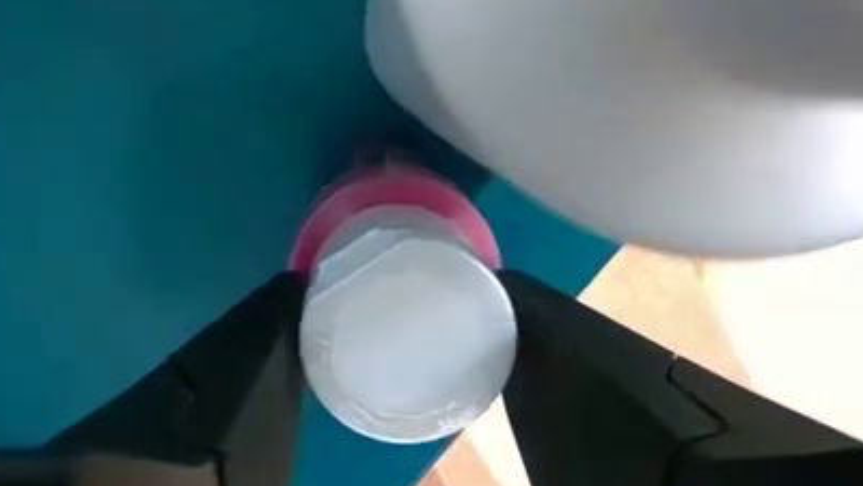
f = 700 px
Can the hand, opened 4.4 cm, get around the white cap? True or false?
Answer: True.
